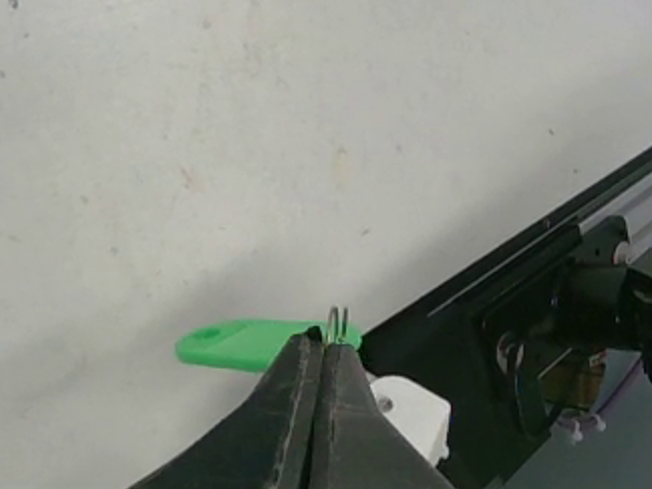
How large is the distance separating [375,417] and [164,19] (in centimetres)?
31.8

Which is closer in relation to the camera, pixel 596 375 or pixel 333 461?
pixel 333 461

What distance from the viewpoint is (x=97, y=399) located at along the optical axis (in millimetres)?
363

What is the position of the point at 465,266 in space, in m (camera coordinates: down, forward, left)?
(0.015, 0.527, -0.094)

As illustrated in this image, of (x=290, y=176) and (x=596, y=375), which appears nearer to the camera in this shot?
(x=290, y=176)

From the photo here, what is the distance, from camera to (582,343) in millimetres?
574

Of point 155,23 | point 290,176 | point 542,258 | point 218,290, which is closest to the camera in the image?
point 155,23

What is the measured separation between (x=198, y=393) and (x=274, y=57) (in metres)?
0.179

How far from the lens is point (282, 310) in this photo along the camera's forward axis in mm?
429

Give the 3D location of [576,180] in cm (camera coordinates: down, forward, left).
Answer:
(-4.9, 60.8, -19.4)

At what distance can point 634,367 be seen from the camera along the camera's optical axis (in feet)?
2.203

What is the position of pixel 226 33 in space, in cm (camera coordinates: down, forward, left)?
(-10.6, 40.3, 5.0)

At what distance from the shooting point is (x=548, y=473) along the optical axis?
0.593 m

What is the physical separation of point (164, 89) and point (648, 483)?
0.570 m

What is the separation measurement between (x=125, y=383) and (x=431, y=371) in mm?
211

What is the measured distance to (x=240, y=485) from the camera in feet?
0.262

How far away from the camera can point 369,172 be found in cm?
46.8

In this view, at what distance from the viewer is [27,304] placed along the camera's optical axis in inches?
13.42

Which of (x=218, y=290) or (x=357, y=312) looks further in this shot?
(x=357, y=312)

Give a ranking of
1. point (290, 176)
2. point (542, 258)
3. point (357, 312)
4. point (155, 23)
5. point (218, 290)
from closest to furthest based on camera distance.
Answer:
point (155, 23) < point (218, 290) < point (290, 176) < point (357, 312) < point (542, 258)

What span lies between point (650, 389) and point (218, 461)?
69.3 centimetres

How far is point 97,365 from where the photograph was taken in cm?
36.2

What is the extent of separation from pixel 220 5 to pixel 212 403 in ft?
0.657
